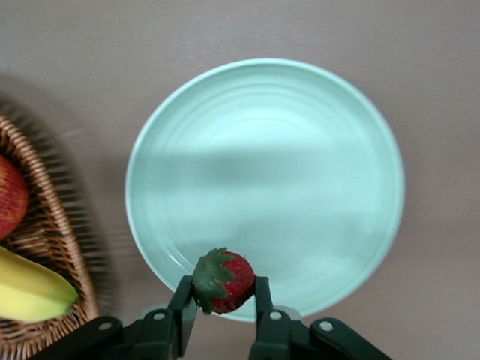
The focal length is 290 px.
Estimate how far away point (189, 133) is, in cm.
21.3
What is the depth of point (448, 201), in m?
0.23
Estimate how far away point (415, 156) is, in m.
0.23
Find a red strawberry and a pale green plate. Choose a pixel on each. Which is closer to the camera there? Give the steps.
Red strawberry: pixel (227, 280), depth ≈ 14.0 cm
Pale green plate: pixel (262, 173), depth ≈ 22.6 cm
Comparison: 14.0 < 22.6
Closer to the camera: red strawberry
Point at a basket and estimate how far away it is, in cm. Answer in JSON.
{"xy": [45, 241], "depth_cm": 23.2}
